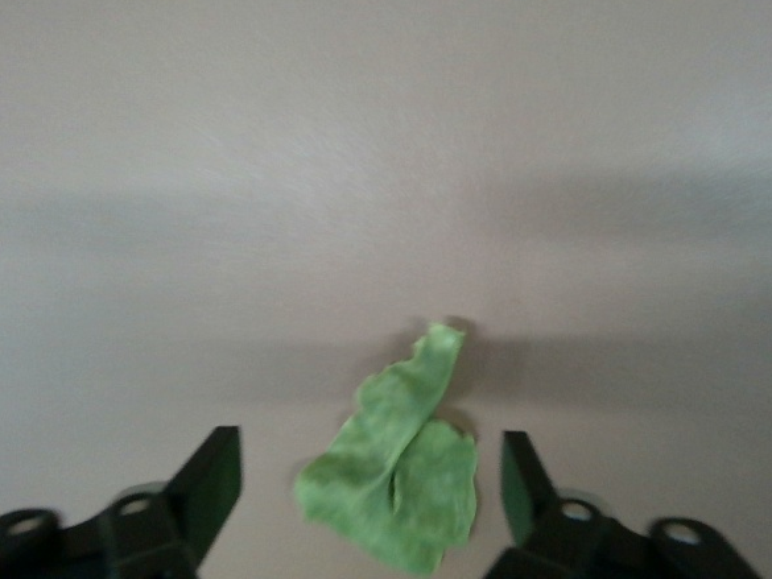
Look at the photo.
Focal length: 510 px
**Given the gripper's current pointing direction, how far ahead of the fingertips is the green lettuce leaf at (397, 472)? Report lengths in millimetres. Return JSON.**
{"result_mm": 105}

